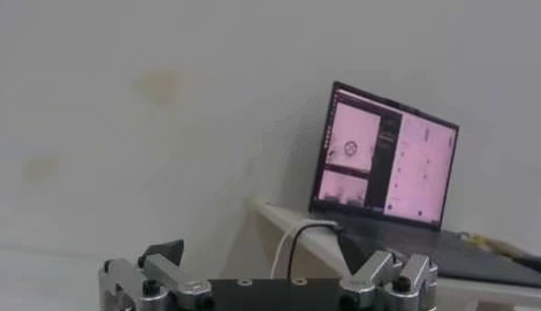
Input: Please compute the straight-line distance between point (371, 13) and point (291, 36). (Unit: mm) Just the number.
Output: 203
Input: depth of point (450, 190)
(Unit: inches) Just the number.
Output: 39.5
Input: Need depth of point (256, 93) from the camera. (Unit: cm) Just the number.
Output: 75.6
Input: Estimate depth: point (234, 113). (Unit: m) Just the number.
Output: 0.742
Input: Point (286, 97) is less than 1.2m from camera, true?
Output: yes
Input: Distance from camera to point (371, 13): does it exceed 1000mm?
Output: no
